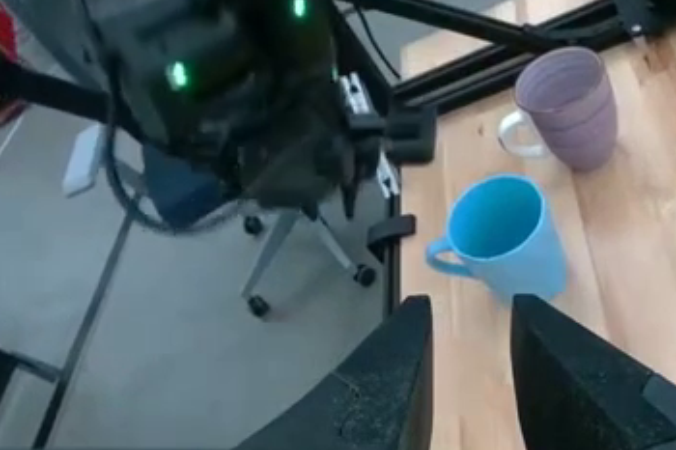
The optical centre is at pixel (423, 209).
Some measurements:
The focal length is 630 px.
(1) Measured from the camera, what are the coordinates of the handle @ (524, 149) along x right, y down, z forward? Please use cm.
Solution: [10.7, -6.2, 63.1]
